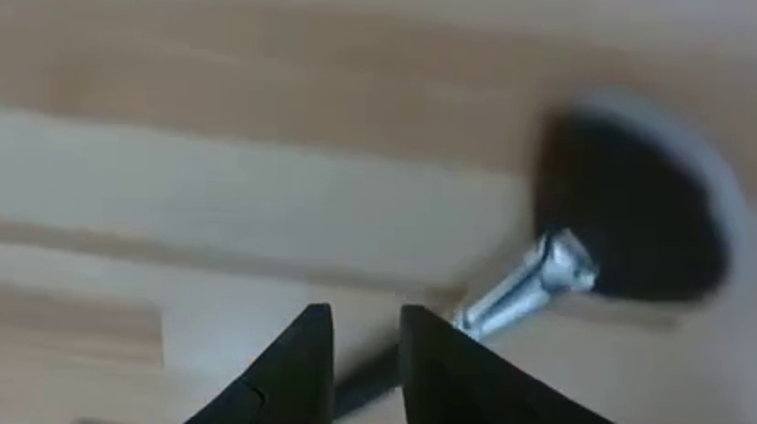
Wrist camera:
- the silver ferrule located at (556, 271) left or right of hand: right
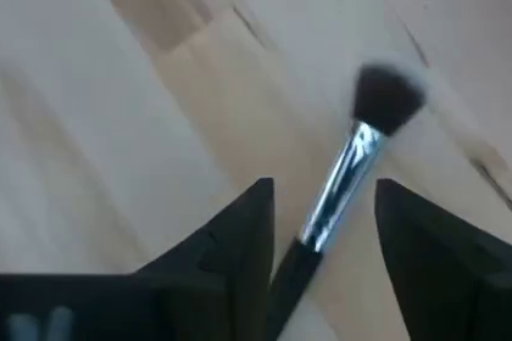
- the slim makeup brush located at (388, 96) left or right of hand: right
